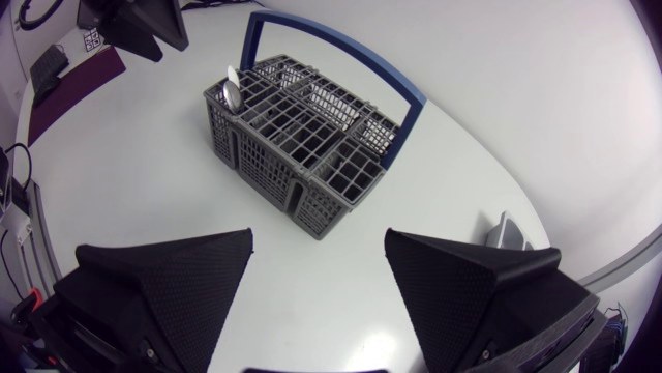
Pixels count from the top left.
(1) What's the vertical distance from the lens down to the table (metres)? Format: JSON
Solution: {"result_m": 0.298}
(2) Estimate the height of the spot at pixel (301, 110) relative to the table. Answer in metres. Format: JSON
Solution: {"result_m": 0.122}
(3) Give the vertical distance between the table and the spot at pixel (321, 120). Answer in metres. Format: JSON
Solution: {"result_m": 0.120}
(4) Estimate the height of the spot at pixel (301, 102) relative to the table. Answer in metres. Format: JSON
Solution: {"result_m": 0.121}
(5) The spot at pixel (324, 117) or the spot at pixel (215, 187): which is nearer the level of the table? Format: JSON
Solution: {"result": "spot at pixel (215, 187)"}
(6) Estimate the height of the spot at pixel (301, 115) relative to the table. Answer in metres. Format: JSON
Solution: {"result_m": 0.119}
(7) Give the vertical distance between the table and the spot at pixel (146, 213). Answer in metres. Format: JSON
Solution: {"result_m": 0.000}
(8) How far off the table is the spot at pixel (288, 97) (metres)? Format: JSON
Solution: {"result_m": 0.122}
